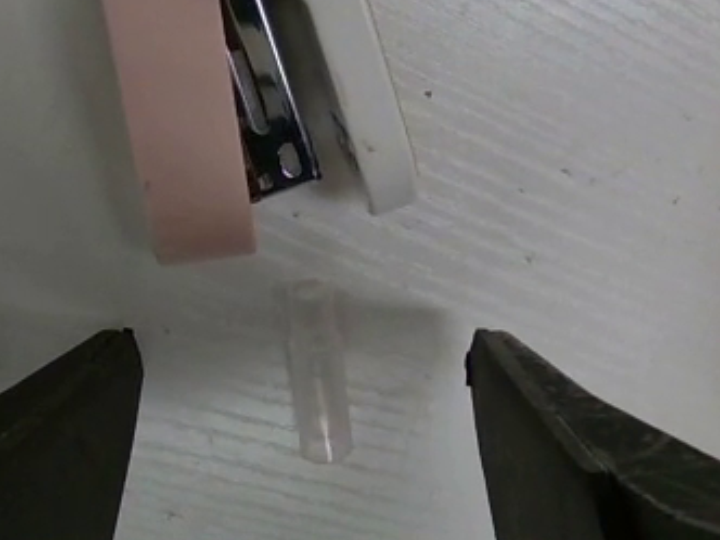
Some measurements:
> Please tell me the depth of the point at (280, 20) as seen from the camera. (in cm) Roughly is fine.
Roughly 12 centimetres.
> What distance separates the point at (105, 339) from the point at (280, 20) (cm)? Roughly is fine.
Roughly 6 centimetres.
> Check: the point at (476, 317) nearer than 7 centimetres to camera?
No.
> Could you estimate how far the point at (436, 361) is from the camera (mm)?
Roughly 162 millimetres.
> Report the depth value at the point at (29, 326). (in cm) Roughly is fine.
Roughly 15 centimetres.
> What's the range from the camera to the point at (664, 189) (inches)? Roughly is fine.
Roughly 6 inches.
